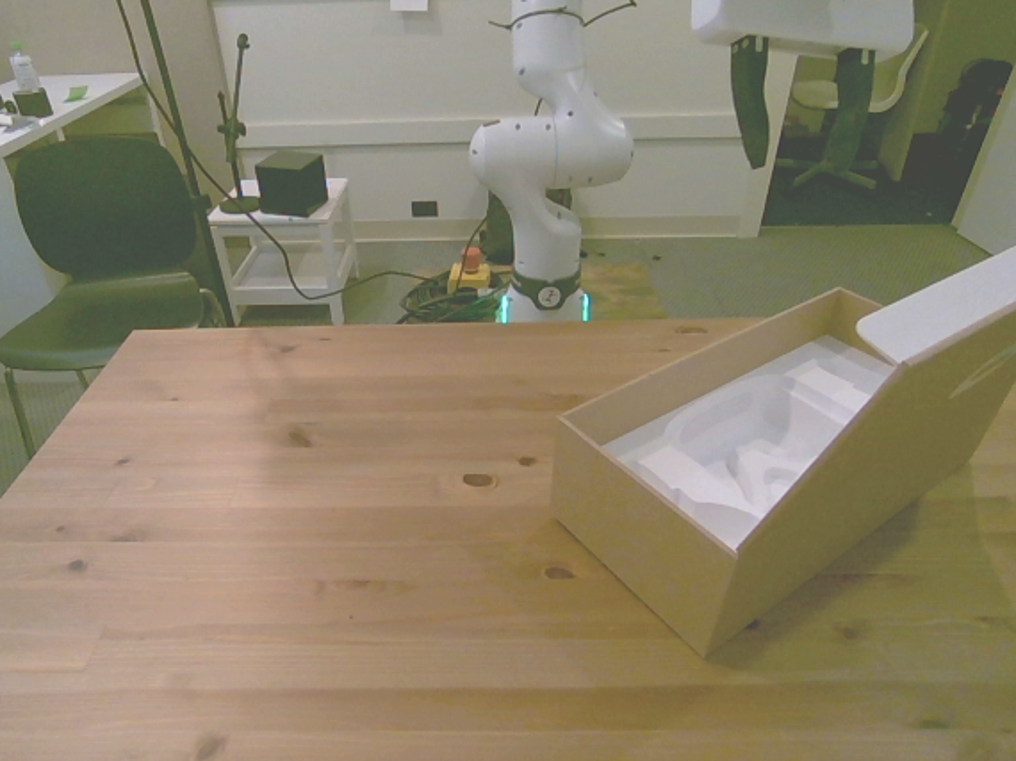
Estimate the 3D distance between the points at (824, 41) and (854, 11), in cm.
3.6
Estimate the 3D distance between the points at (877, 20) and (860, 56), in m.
0.029
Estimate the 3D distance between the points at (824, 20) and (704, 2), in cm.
10.2
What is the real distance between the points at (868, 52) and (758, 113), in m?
0.123
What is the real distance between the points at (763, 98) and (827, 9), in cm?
8.9
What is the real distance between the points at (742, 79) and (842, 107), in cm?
10.1
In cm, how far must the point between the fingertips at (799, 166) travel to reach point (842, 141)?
4.6
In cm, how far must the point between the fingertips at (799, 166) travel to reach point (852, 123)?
5.7
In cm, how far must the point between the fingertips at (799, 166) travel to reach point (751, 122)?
6.2
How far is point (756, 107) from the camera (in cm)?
57.0
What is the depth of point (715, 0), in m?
0.546
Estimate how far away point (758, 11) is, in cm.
55.2
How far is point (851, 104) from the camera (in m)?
0.594
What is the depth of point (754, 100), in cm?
57.0
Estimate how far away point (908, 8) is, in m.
0.591
